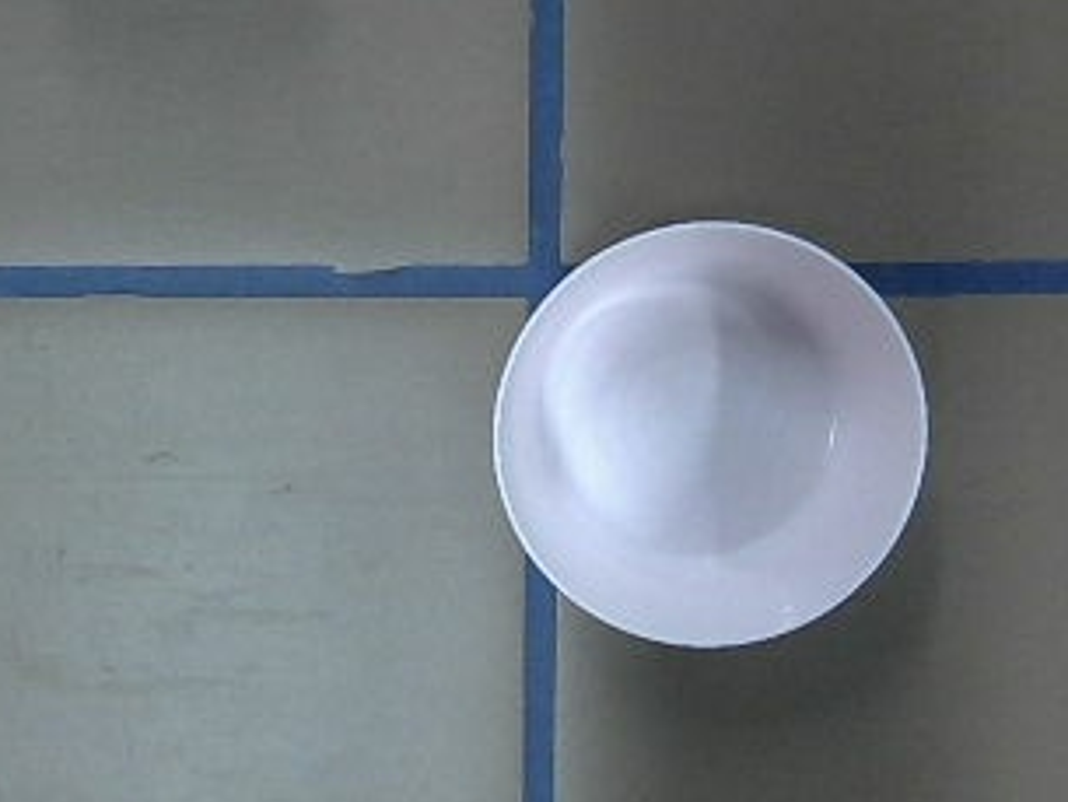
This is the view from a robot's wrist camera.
From where the picture was taken, the pale pink bowl is about 49 cm away.
In reality, the pale pink bowl is 12 cm wide.
